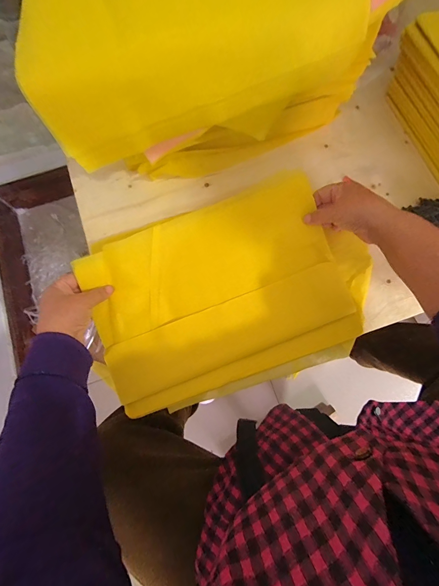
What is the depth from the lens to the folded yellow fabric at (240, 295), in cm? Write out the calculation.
Edges: (99, 335), (368, 249)
Actual size across the line of sight ≈ 41.2 cm
Size in pixels = √((368 - 99)² + (335 - 249)²) = 282 px
Focal length ≈ 280 px
Depth = focal length · actual size / size in pixels = 280 · 41.2 / 282 = 40.9 cm
